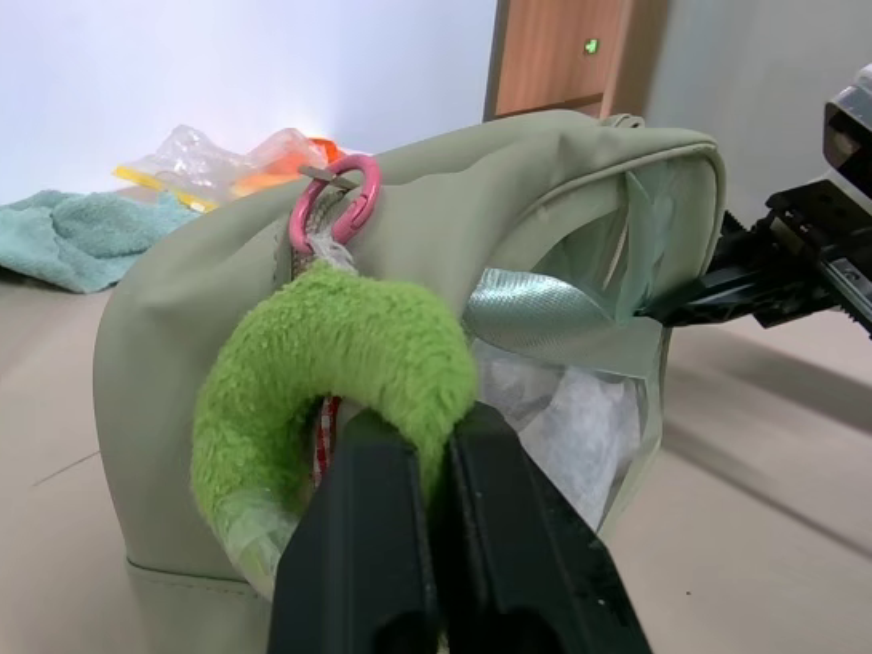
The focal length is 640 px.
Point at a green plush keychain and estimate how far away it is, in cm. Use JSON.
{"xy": [380, 344], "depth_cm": 8.4}
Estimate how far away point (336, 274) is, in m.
0.098
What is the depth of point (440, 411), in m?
0.078
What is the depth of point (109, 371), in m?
0.136
